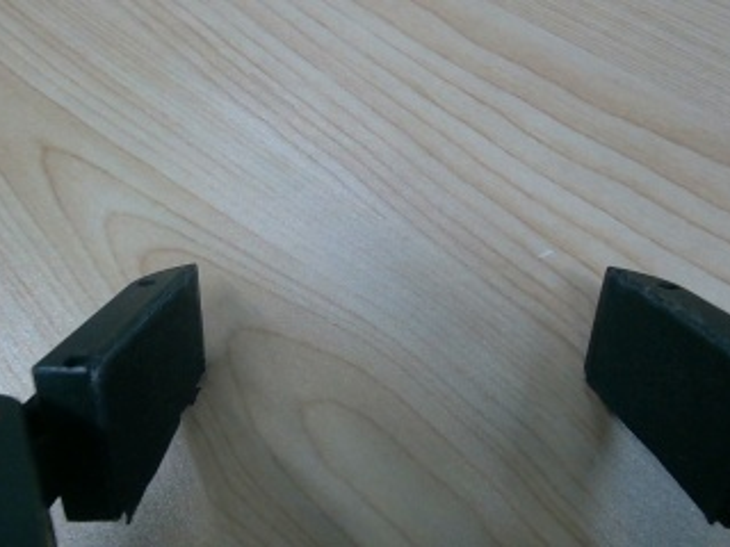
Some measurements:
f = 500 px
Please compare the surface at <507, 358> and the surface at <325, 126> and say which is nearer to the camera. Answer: Should be the surface at <507, 358>.
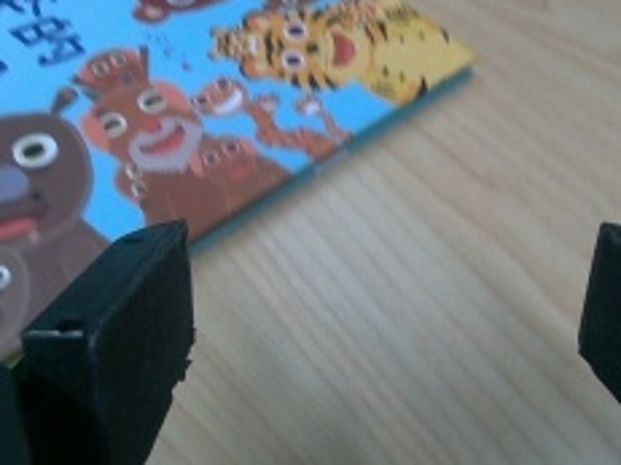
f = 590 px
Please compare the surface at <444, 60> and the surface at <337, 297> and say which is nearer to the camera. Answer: Should be the surface at <337, 297>.
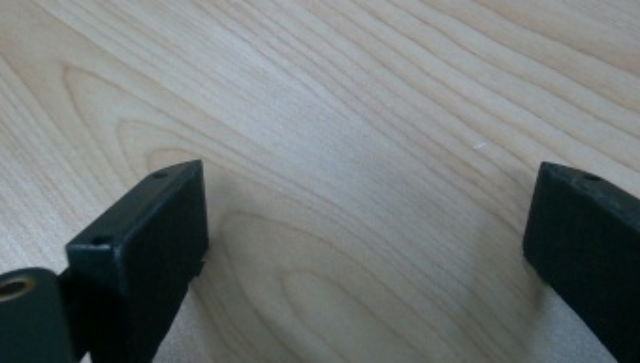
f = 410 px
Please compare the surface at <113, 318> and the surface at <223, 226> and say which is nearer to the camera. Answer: Should be the surface at <113, 318>.
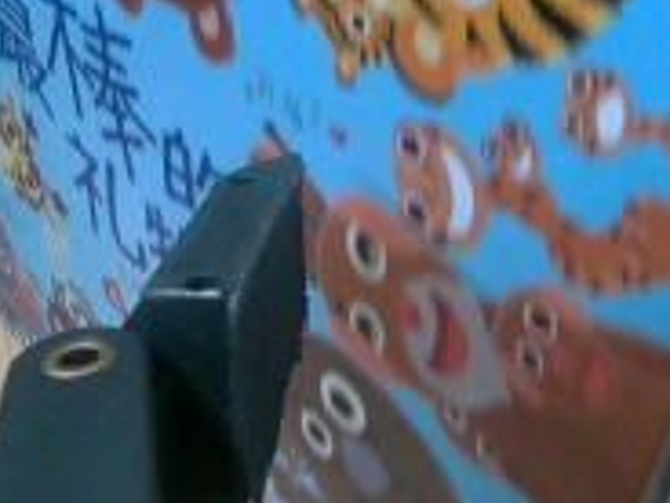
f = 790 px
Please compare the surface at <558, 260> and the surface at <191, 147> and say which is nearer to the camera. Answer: Should be the surface at <558, 260>.
